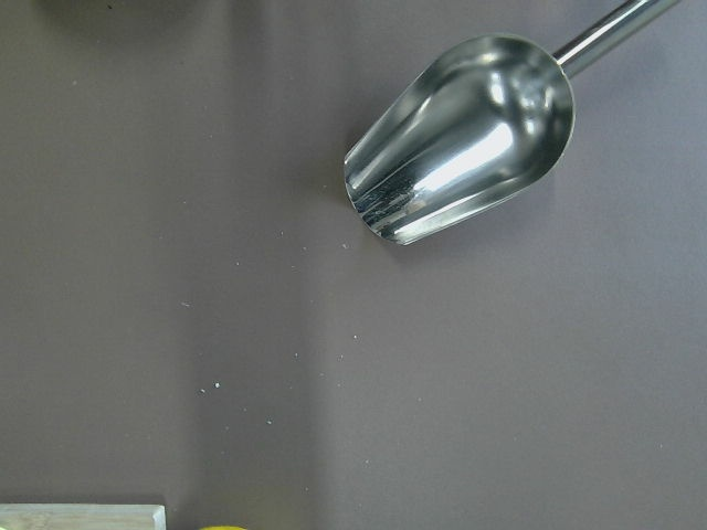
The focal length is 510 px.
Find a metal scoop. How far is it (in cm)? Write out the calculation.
Location: (482, 124)
Endpoints: (457, 46), (562, 152)
Apparent span = √((562 − 457)² + (152 − 46)²) = 149 px
True span ≈ 9.0 cm
Depth = focal length × true span ÷ apparent span = 510 × 9.0 ÷ 149 = 30.8 cm
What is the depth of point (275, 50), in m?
0.350
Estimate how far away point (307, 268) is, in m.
0.352
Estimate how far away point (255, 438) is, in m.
0.357
